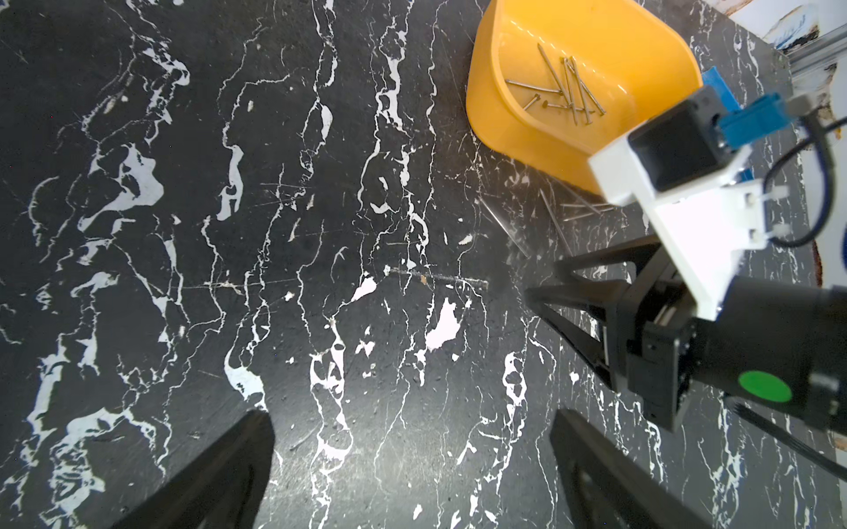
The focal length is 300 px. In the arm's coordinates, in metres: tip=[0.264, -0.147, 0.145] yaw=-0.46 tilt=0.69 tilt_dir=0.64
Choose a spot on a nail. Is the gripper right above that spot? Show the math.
Nail: pixel (554, 92)
Spot straight below the gripper: (350, 355)
Error right in the image: about 0.202 m
Error up in the image: about 0.239 m
Image right, in the arm's axes = (cos(yaw), sin(yaw)) = (cos(-0.46), sin(-0.46)) = (0.896, -0.444)
Image up, in the arm's axes = (-sin(yaw), cos(yaw)) = (0.444, 0.896)
Move = error right * image right + error up * image up = 0.202 * (0.896, -0.444) + 0.239 * (0.444, 0.896) = (0.287, 0.124) m
Goal = tip + move = (0.264, -0.147) + (0.287, 0.124) = (0.551, -0.023) m
Distance to move = sqrt(0.287^2 + 0.124^2) = 0.313 m
Lined up (within 0.02 m)? 0.313 >= 0.02, so no
